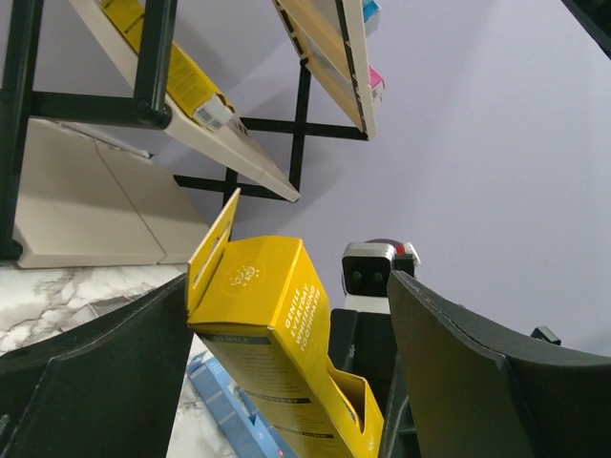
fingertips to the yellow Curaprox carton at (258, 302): 38 mm.
